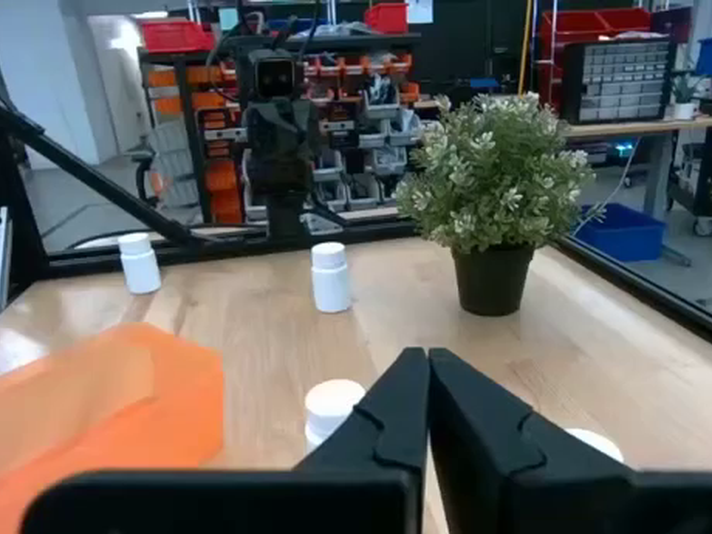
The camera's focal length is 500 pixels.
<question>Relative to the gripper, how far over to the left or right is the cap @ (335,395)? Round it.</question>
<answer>Left 3 cm</answer>
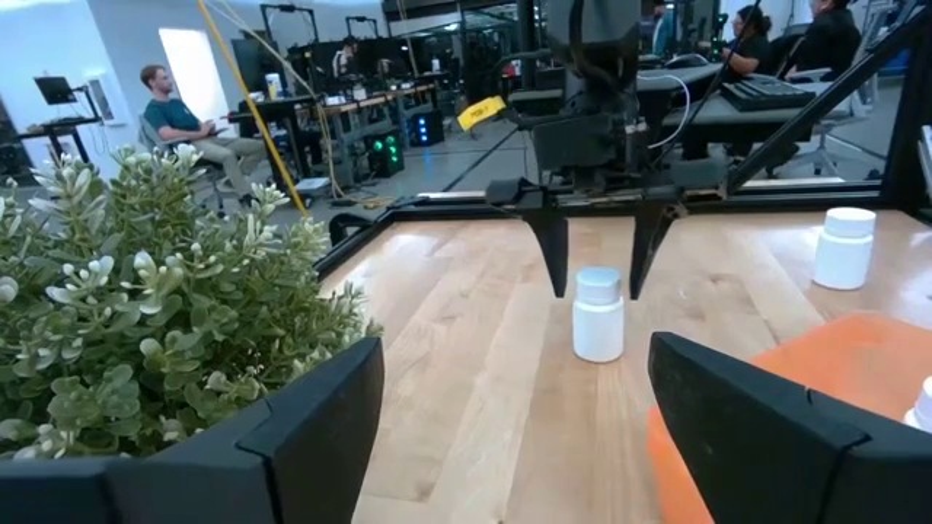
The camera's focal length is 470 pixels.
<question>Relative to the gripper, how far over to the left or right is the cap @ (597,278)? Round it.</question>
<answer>Right 9 cm</answer>
